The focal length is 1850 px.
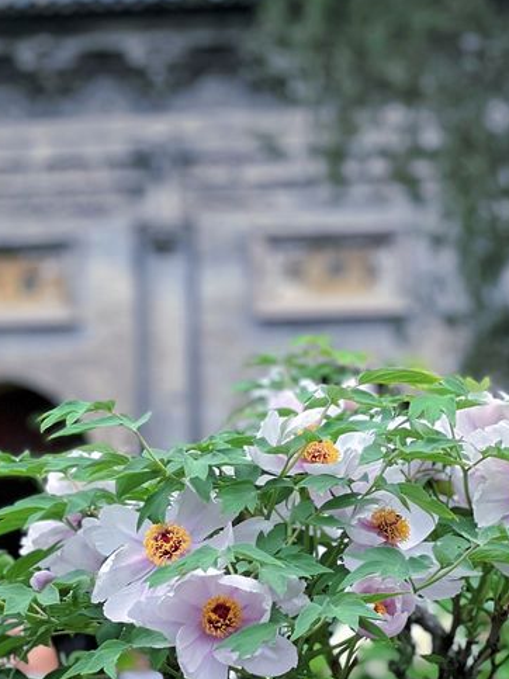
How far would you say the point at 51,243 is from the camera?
15.3 m

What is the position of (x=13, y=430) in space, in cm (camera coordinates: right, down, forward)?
(-207, 79, 1584)

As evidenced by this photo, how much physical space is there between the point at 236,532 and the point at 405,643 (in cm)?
61

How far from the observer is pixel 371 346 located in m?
15.0

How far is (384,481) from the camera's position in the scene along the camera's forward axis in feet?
5.82

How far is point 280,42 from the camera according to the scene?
1066cm

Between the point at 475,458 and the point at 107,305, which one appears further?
the point at 107,305

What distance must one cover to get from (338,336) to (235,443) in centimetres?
1318

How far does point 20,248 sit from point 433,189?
3.44 m

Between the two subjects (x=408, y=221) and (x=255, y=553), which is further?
(x=408, y=221)

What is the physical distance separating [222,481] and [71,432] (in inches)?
6.1

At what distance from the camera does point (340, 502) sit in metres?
1.73

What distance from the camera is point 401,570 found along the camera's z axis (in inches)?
65.7

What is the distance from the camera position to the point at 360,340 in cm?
1504

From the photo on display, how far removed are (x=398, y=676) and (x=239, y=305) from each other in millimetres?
12750

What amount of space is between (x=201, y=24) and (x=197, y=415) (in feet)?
10.4

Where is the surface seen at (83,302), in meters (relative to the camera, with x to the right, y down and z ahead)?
(-1.40, -0.30, 15.10)

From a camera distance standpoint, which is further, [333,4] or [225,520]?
[333,4]

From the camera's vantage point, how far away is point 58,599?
5.95ft

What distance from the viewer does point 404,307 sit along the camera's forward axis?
14.8 meters

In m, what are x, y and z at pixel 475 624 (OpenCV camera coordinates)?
(0.23, 0.30, 1.94)

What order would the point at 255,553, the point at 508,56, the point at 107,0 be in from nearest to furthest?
the point at 255,553 → the point at 508,56 → the point at 107,0

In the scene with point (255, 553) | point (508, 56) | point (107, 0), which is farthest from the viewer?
point (107, 0)
